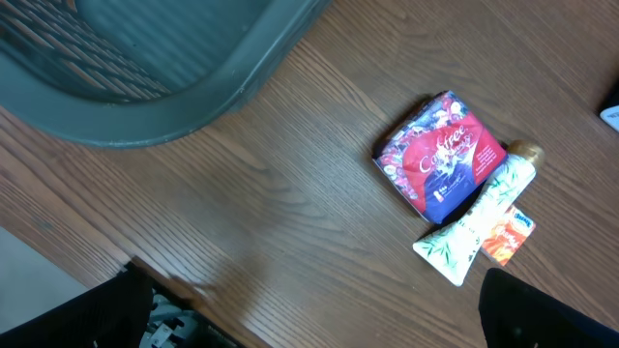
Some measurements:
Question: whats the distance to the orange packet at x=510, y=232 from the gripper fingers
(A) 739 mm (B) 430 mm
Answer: (B)

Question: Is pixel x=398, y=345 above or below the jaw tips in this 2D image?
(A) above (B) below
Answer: (B)

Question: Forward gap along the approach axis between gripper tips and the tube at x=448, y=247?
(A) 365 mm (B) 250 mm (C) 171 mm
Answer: (B)

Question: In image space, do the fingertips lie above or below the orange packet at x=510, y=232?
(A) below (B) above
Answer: (A)

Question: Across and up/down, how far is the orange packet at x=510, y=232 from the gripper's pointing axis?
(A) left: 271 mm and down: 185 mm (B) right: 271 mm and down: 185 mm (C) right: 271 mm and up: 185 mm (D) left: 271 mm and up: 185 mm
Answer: (B)

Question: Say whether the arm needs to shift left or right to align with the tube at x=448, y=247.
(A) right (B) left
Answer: (A)

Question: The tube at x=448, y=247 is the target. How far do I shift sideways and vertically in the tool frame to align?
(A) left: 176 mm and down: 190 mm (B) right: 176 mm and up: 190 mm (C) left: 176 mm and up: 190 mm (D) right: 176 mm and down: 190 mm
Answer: (D)

